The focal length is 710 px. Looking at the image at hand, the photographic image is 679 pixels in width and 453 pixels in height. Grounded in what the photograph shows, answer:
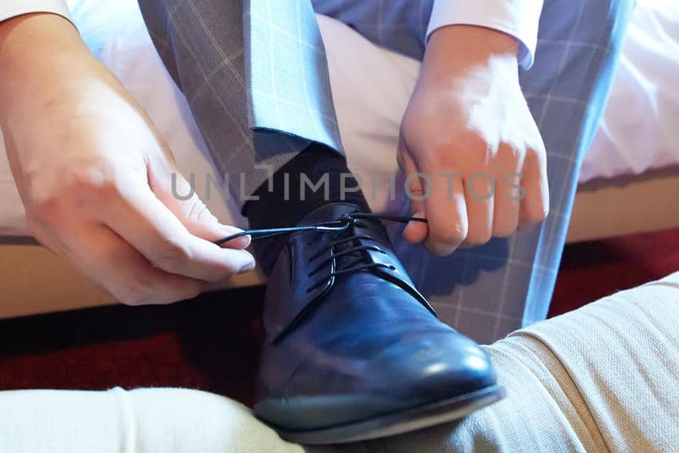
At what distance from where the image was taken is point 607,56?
61 centimetres

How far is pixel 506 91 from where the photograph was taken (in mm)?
518

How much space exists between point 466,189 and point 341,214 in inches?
3.5

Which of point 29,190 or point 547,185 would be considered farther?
point 547,185

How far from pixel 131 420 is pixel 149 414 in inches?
0.4

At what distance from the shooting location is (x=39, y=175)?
393 millimetres

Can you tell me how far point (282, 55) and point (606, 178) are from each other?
0.55 metres

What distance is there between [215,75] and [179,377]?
477 mm

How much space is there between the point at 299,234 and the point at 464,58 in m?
0.19

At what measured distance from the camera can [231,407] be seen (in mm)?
395

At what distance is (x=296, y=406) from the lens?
0.38 metres

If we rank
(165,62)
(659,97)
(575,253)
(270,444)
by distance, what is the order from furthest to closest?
1. (575,253)
2. (659,97)
3. (165,62)
4. (270,444)

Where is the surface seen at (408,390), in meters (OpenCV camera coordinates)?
(0.03, 0.08, 0.34)

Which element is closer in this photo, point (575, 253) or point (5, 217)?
point (5, 217)

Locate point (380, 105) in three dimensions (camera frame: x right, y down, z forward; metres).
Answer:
(0.04, -0.11, 0.65)

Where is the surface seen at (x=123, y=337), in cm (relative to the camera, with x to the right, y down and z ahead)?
(-28, 14, 92)

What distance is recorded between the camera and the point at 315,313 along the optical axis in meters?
0.43

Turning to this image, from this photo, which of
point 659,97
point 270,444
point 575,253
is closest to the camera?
point 270,444

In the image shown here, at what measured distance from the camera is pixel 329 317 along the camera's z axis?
420 millimetres

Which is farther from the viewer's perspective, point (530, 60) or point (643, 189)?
point (643, 189)

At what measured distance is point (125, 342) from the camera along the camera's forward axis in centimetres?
91

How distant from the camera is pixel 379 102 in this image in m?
0.65

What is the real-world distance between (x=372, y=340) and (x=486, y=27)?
28cm
